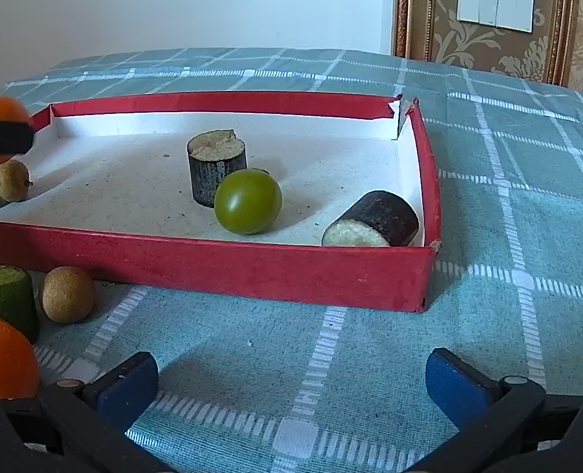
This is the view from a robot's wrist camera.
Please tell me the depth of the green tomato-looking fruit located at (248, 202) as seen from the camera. The green tomato-looking fruit located at (248, 202) sits about 0.208 m away.
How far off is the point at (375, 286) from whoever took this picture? Looks like 0.171 m.
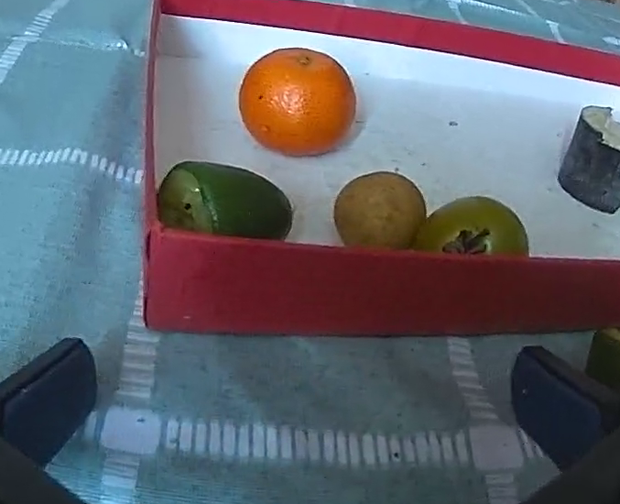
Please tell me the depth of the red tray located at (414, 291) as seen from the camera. The red tray located at (414, 291) sits about 0.179 m away.
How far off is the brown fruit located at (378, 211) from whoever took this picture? Looks like 0.201 m.
